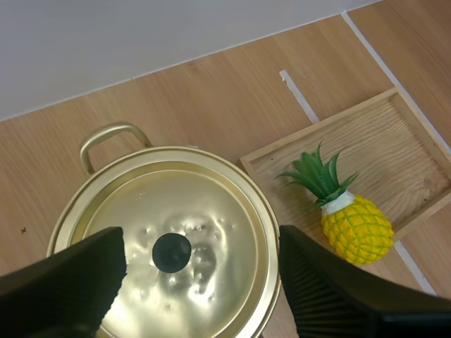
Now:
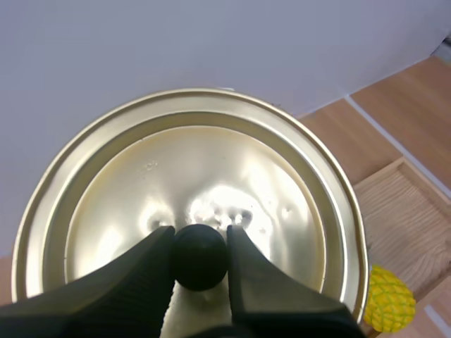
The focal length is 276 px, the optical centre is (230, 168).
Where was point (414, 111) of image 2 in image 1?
[413, 40]
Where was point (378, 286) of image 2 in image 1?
[359, 216]
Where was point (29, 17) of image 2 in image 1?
out of view
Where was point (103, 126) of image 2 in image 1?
moved
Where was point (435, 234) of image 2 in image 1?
[416, 170]
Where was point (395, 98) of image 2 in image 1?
[396, 22]
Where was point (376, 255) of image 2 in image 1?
[355, 187]
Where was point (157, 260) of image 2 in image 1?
on the gripper
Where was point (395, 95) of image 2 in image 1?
[396, 19]
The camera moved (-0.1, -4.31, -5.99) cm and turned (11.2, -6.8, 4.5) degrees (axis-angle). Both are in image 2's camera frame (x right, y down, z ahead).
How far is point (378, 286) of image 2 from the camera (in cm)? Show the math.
Match in image 1: (359, 216)
Lens distortion: small
With the camera's turn undone = (359, 216) rotated by (-11.2, 6.8, -4.5) degrees = (416, 267)
Shift in x = 416 - 378 = 38 px
Pixels from centre = 416 - 230 = 186 px
Depth = (focal length · move right - pixels from centre · move ahead) / shift = (276 · (-0.1) - 186 · (-5.99)) / 38 = (-27.6 - (-1114.14)) / 38 = 1086.54 / 38 = 28.6 cm
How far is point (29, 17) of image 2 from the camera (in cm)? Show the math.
Match in image 1: out of view, so can't triangulate
Depth by eye ≈ 15.6 cm
